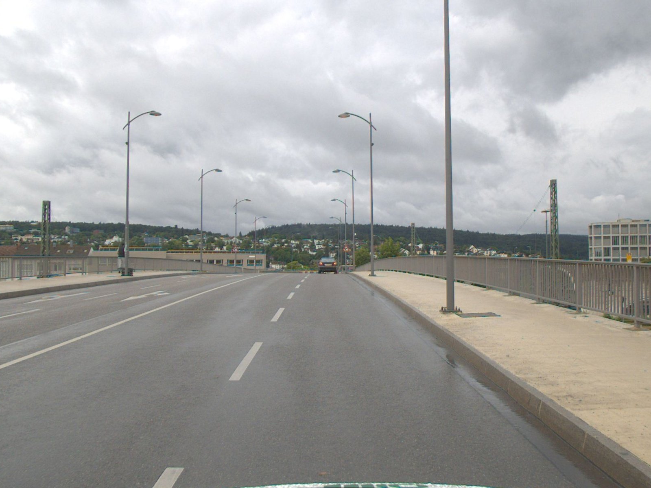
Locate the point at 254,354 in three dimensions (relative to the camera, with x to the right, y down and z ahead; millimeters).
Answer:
(-850, 1262, 7907)

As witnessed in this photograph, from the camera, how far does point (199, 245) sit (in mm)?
58296

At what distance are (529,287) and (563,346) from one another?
897cm

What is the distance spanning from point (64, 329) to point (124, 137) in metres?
27.4

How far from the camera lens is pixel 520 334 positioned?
848 centimetres

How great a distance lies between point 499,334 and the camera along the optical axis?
28.5 feet

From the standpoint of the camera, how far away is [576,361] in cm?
634

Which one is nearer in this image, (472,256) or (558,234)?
(472,256)

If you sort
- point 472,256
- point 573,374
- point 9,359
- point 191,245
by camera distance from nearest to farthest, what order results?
1. point 573,374
2. point 9,359
3. point 472,256
4. point 191,245

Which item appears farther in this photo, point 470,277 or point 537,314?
point 470,277

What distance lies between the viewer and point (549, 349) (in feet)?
23.4

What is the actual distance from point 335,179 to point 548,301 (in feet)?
147

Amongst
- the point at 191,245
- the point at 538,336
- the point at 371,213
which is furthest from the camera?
the point at 191,245

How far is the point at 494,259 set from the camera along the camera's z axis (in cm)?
1947

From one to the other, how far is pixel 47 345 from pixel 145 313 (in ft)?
16.5

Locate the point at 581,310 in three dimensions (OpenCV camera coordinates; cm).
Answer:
(467, 115, 1185)

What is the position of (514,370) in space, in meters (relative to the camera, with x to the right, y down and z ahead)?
(1.97, 1.26, 6.80)

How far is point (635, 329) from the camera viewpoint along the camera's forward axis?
8.65 metres

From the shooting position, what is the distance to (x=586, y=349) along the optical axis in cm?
706

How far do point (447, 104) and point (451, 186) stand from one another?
1.65m

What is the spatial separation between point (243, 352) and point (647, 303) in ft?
21.2

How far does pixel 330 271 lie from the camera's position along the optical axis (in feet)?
188
